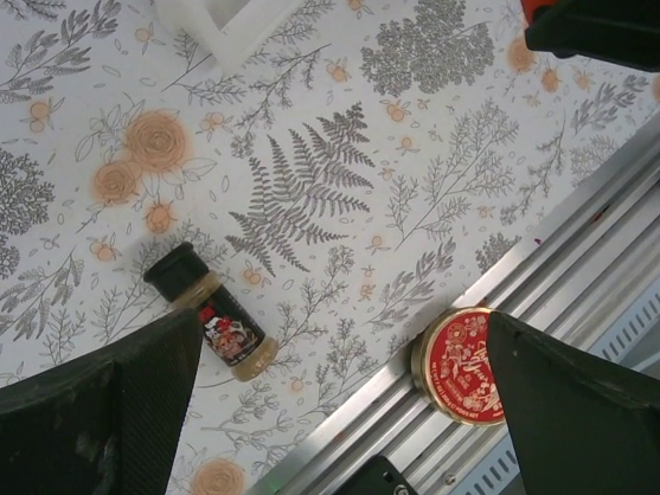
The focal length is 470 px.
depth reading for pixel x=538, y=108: 437 mm
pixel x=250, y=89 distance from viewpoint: 365 mm
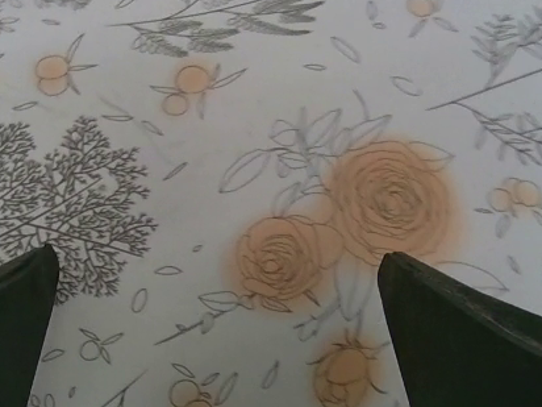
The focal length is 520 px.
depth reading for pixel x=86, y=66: 169 mm
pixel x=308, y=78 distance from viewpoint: 180 mm
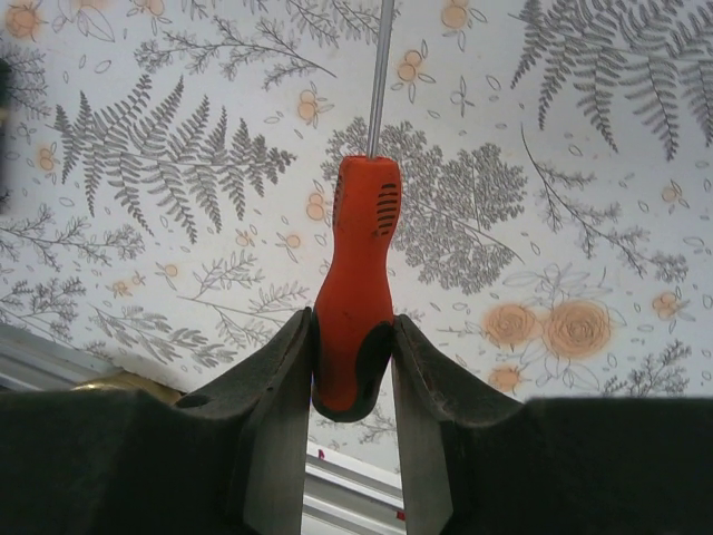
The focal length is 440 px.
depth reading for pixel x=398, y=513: 330 mm
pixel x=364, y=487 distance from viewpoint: 325 mm
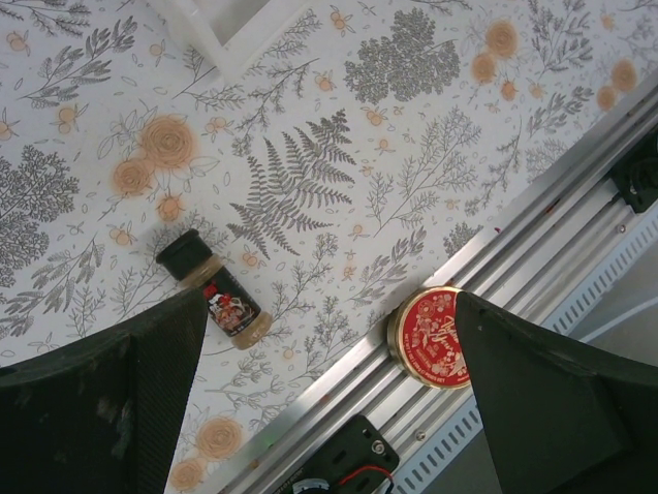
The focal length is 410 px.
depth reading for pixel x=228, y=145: 359 mm
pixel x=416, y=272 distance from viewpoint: 418 mm
